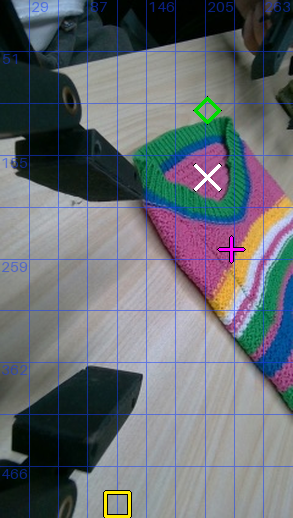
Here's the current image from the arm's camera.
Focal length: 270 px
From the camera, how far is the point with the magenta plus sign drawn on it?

184mm.

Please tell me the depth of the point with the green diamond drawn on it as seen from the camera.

255mm.

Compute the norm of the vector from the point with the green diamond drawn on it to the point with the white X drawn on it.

95mm.

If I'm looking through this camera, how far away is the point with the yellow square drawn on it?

108mm.

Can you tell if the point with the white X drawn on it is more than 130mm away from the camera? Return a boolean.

True

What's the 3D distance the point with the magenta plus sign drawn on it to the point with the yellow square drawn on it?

149mm.

